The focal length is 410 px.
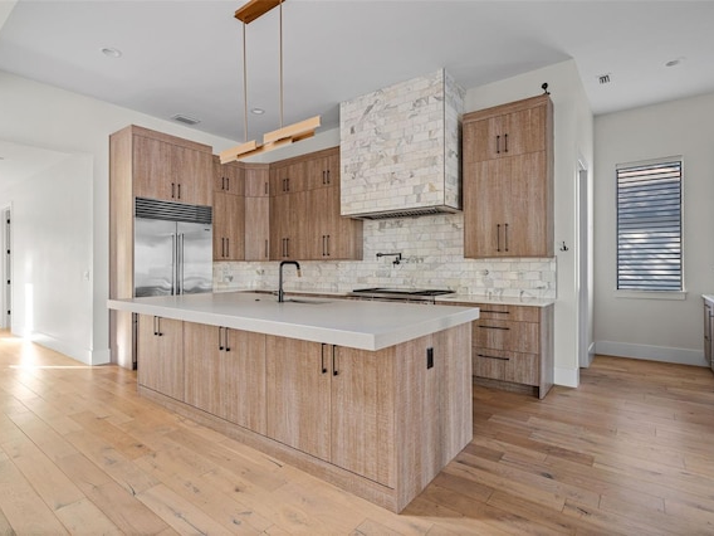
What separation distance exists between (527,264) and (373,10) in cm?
272

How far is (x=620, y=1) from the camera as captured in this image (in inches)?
119

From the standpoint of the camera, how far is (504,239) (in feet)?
13.2

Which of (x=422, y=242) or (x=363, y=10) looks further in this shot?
(x=422, y=242)

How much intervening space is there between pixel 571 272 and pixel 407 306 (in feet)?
7.10

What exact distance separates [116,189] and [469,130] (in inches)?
162

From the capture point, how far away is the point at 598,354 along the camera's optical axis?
17.4 ft

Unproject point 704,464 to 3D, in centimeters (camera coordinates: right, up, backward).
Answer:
(201, -114, -236)

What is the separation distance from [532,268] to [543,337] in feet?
2.66

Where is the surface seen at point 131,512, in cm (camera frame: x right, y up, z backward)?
(-105, -114, -189)

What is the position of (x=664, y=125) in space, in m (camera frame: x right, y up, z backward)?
(3.69, 1.71, -4.91)

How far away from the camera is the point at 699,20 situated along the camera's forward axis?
3.27m

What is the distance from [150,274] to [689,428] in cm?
524

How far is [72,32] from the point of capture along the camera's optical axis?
3395 millimetres

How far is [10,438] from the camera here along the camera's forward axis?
2.69 meters

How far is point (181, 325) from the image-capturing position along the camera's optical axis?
3.07 meters

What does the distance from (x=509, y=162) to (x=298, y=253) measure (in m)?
3.08

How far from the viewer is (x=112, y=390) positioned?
374 cm

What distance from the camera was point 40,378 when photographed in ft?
13.7

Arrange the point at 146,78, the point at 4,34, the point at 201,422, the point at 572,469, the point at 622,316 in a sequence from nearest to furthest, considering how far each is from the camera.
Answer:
the point at 572,469 → the point at 201,422 → the point at 4,34 → the point at 146,78 → the point at 622,316

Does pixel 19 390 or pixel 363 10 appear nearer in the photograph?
pixel 363 10

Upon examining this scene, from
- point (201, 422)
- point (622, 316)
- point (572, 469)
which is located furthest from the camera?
point (622, 316)

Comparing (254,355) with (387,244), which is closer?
(254,355)
